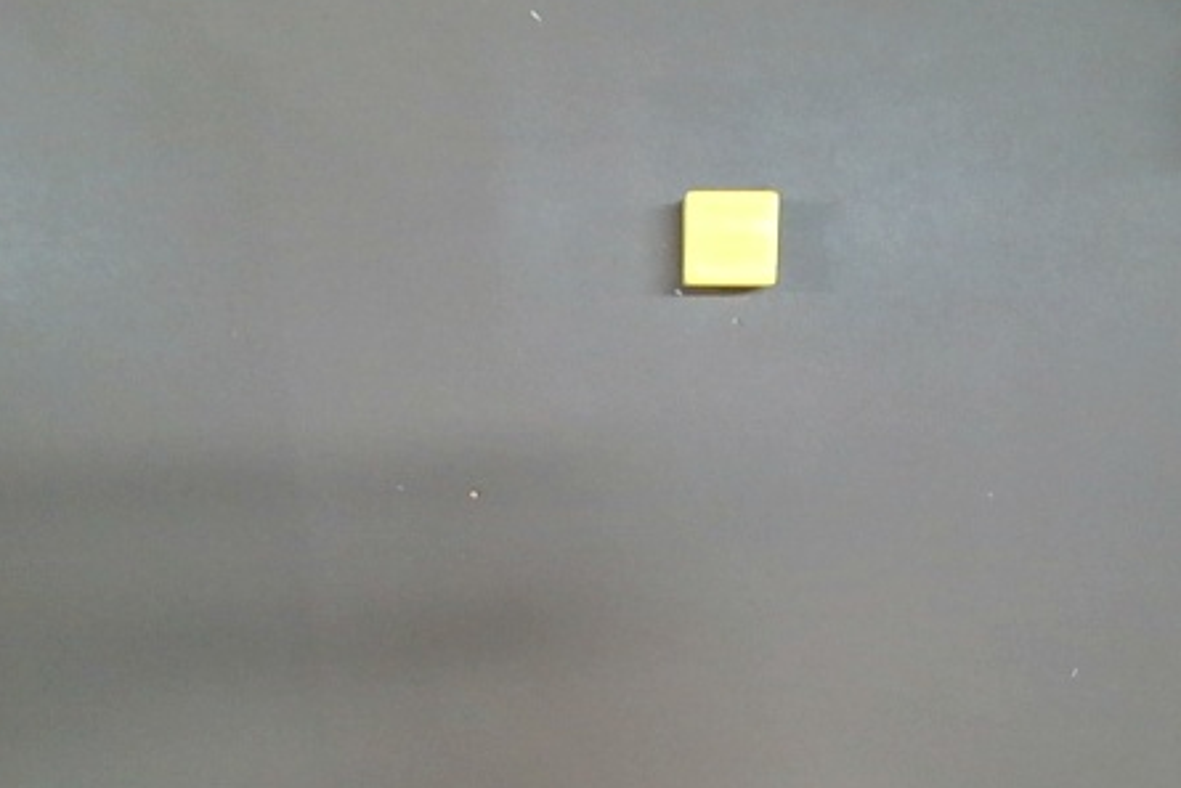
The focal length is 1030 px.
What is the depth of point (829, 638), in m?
0.64
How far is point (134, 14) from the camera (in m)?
0.58
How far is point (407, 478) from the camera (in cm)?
62.9
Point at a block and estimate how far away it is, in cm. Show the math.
Location: (731, 240)
Endpoints: (729, 189), (729, 293)
Apparent size = 293 - 189 = 104 px
True size ~ 5.5 cm
Depth = focal length * true size / apparent size = 1030 * 5.5 / 104 = 54.5 cm
